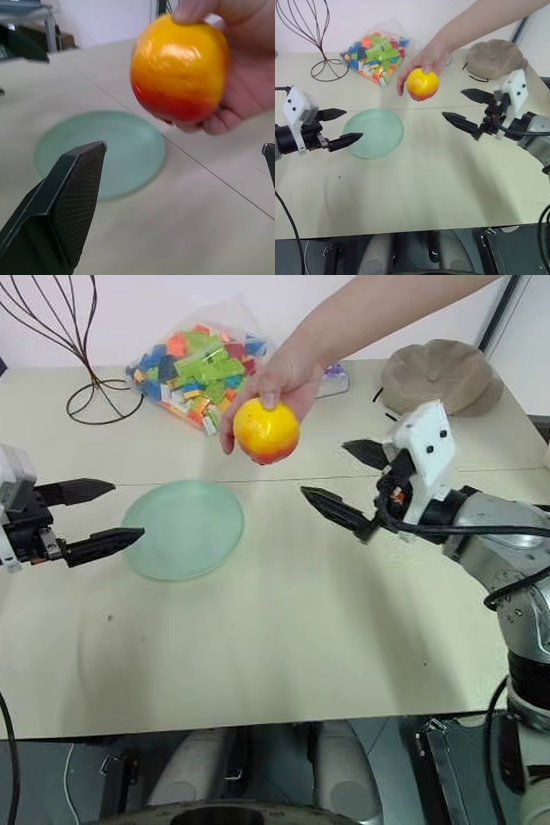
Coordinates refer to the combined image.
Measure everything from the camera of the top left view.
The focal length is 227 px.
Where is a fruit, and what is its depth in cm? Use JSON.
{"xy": [178, 69], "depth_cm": 12.6}
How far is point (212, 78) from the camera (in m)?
0.132
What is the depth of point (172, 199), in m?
0.294
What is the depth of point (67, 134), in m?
0.380
